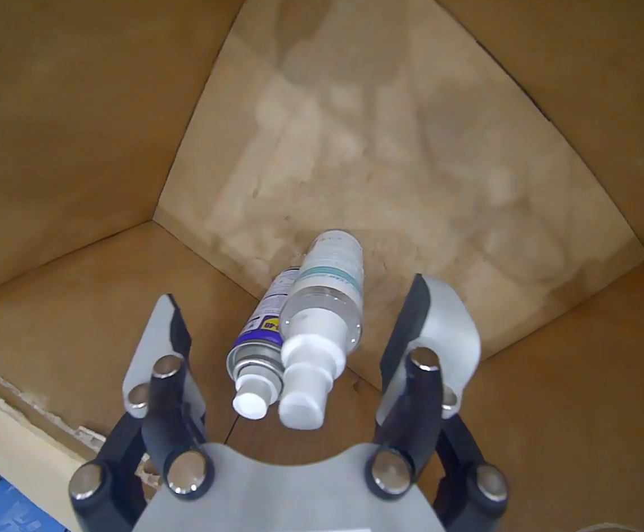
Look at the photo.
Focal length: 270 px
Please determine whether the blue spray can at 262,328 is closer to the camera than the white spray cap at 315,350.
No
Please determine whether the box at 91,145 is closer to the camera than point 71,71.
No
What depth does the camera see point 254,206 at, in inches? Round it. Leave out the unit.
8
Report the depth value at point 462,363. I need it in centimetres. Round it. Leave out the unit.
8
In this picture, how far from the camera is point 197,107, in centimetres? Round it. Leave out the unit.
18
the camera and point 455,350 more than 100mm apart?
No
